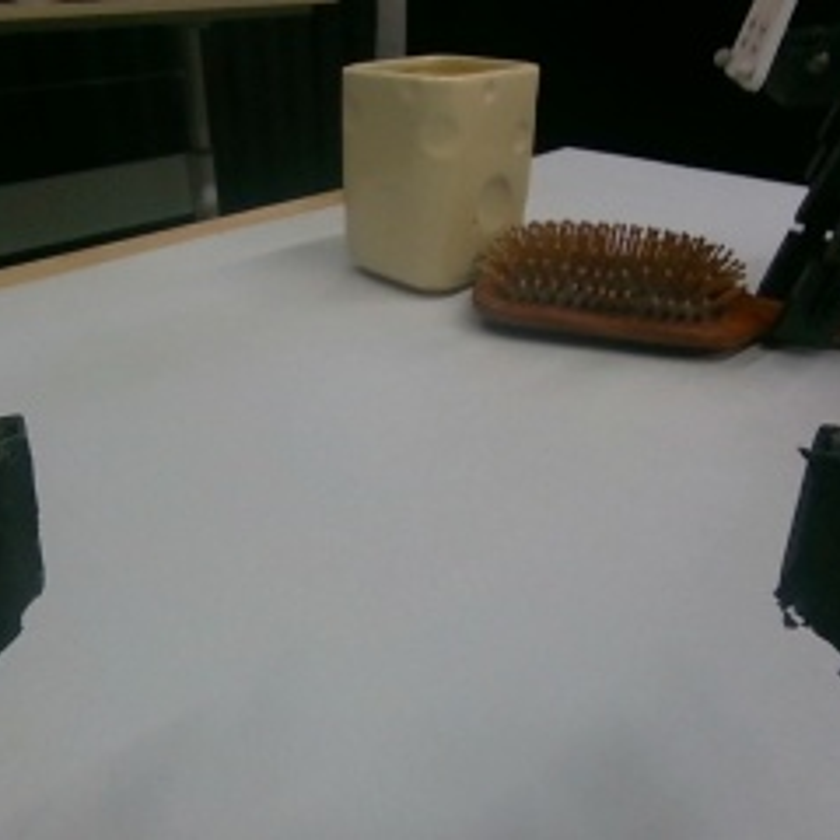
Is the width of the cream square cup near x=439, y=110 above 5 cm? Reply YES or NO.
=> YES
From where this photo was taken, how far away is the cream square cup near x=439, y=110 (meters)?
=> 0.363 m
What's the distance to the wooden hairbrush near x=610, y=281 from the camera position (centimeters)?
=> 34.3 cm
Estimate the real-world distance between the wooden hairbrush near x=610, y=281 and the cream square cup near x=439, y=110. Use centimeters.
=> 11.6 cm
